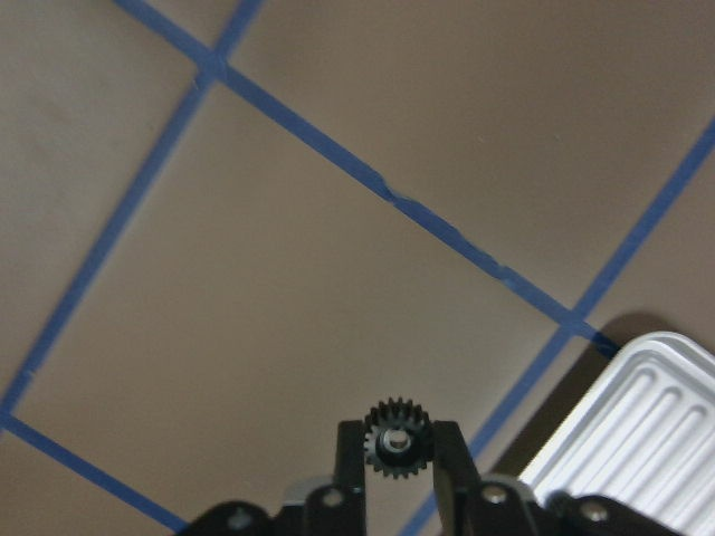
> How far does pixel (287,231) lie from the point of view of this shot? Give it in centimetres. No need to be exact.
29 centimetres.
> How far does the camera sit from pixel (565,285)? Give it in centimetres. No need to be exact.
30 centimetres.
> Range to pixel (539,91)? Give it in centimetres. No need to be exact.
28 centimetres.
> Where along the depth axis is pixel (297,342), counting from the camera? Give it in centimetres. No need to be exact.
30 centimetres.
